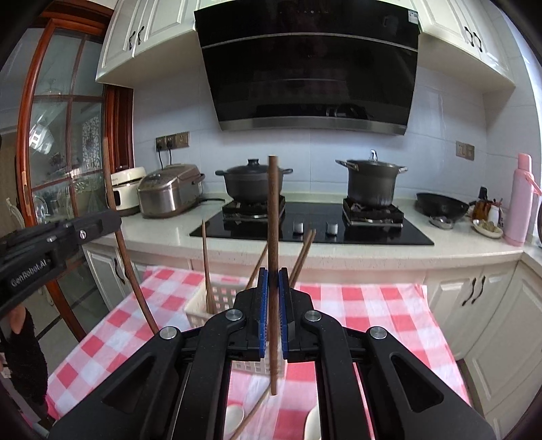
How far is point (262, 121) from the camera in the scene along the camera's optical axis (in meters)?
0.89

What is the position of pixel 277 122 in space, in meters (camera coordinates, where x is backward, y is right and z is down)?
(-0.886, 0.022, -0.468)

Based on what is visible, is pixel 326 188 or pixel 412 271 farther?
pixel 326 188

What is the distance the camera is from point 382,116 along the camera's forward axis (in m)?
0.76

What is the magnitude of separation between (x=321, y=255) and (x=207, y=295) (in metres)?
0.31

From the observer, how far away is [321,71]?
0.67m

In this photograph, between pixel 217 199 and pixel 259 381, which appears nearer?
pixel 259 381

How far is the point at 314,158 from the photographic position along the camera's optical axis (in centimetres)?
101.4

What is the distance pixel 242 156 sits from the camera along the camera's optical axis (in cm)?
107.2

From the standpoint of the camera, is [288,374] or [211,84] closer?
[288,374]

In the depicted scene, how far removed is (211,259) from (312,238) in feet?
1.19

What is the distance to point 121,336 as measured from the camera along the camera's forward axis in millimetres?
335

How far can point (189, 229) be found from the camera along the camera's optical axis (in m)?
0.71

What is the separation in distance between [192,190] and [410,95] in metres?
1.11

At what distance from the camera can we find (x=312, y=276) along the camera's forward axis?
0.55 m

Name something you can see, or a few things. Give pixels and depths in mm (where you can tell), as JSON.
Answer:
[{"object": "tablecloth", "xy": [373, 311], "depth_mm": 428}, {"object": "loose chopstick", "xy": [248, 416]}, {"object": "range hood", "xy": [308, 64], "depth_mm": 653}, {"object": "rice cooker", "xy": [169, 194], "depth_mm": 818}, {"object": "basket", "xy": [203, 310]}, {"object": "pink flask", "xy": [520, 199]}]

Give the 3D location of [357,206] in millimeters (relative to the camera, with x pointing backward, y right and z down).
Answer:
(-709, 305, -62)

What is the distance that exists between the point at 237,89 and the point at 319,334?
962 mm
